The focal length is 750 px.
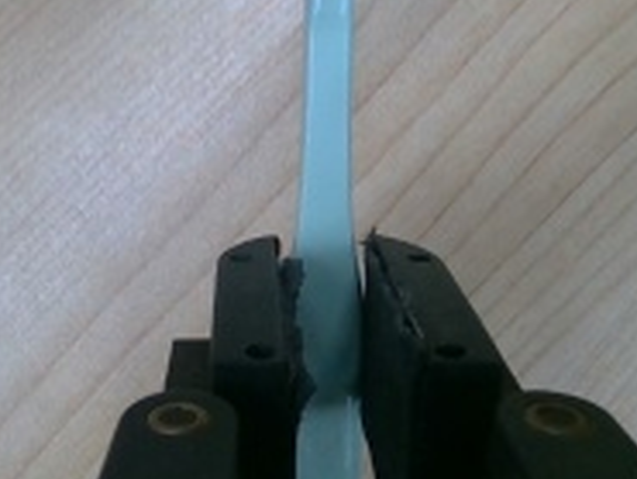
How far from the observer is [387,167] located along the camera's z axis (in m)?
0.162

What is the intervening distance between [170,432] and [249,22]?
110 millimetres

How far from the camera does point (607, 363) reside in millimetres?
167

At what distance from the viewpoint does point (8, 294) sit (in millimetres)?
160

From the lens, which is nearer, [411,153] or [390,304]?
[390,304]

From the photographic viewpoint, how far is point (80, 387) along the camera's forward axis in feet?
0.534

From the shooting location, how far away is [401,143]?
0.162 m

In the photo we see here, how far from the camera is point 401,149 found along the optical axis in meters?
0.162

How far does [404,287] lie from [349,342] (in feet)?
0.051

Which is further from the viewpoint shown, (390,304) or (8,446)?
(8,446)

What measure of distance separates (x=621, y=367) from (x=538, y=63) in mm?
67

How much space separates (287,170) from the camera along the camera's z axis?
161 millimetres

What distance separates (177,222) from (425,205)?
0.053 metres

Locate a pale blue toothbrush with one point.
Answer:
[321, 156]

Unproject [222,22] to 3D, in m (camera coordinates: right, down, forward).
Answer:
(-0.021, -0.046, 0.158)

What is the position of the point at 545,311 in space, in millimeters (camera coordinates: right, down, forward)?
(48, 16, 165)

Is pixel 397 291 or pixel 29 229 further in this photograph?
pixel 29 229

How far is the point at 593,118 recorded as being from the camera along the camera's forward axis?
0.163 m
